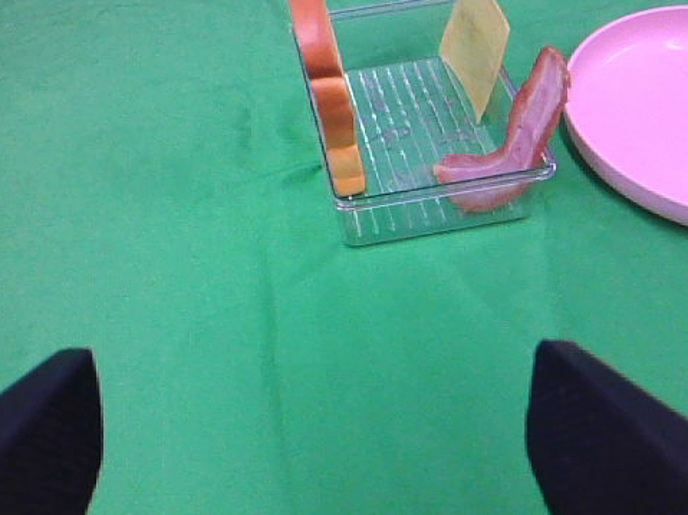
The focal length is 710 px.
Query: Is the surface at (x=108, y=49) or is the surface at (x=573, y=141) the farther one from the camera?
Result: Comparing the surface at (x=573, y=141) and the surface at (x=108, y=49), the more distant object is the surface at (x=108, y=49).
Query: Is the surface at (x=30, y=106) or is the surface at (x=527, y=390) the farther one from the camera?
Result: Comparing the surface at (x=527, y=390) and the surface at (x=30, y=106), the more distant object is the surface at (x=30, y=106).
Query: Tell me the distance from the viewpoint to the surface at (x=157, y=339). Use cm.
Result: Seen from the camera, the surface at (x=157, y=339) lies at a depth of 41.5 cm.
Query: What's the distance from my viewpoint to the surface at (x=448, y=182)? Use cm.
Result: As far as I can tell, the surface at (x=448, y=182) is 43.0 cm from the camera.
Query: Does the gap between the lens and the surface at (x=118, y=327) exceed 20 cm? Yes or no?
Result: yes
